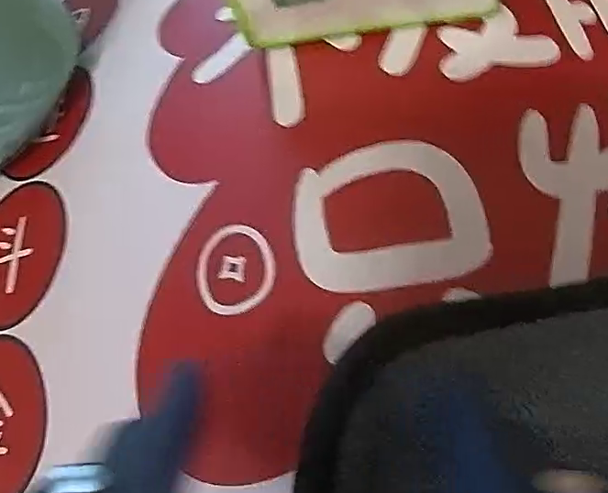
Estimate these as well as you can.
From the camera's viewpoint, the farther of point x=393, y=320 and point x=254, y=336 is point x=254, y=336.
Point x=393, y=320 and point x=255, y=413 are 48 millimeters apart.
Of the two, point x=417, y=210 and point x=509, y=414, the one nearest the camera is point x=509, y=414.
